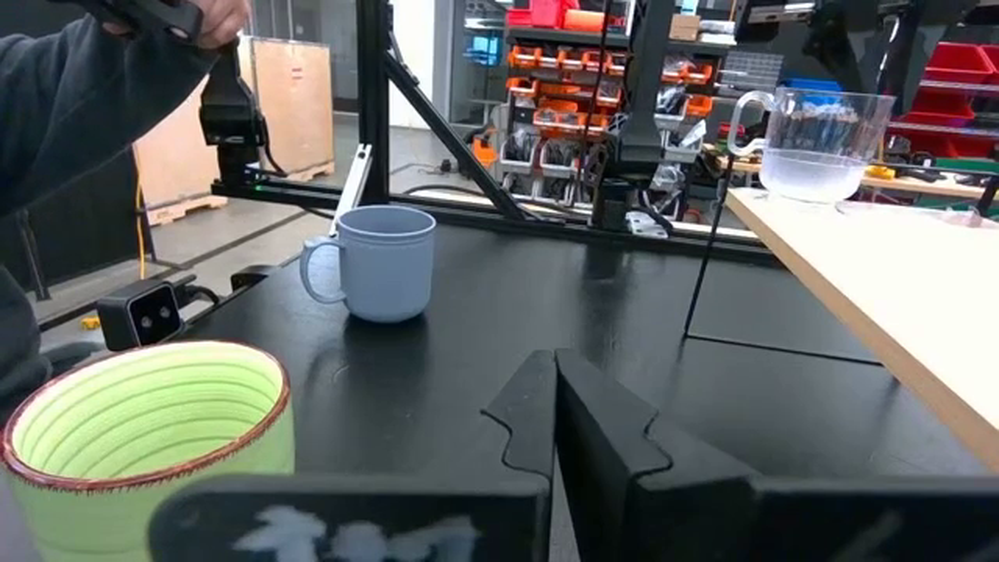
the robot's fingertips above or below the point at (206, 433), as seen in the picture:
above
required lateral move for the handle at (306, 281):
left
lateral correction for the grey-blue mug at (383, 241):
left
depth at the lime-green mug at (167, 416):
217 mm
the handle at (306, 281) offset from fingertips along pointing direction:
324 mm
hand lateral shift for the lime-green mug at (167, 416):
155 mm to the left
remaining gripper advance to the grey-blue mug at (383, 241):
312 mm
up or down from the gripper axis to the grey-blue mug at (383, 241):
down
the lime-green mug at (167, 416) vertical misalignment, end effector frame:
74 mm down
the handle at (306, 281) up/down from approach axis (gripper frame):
101 mm down
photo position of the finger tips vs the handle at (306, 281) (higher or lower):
lower
